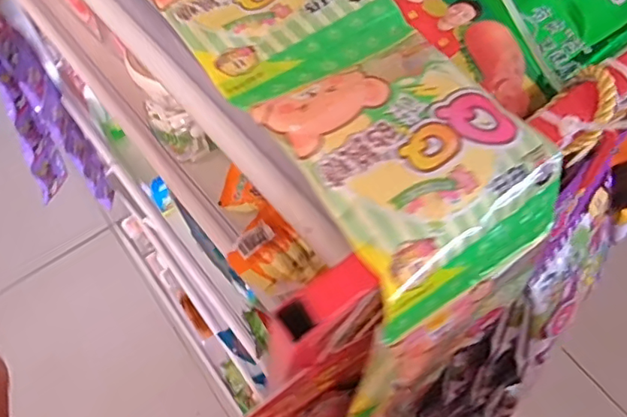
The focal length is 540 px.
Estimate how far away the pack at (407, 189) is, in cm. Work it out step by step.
Edge pixels: (367, 60), (493, 278)
Actual size ≈ 9.7 cm
Size in the image = √((493 - 367)² + (278 - 60)²) = 252 px
Distance from the camera = focal length × actual size / size in the image = 540 × 9.7 / 252 = 20.8 cm
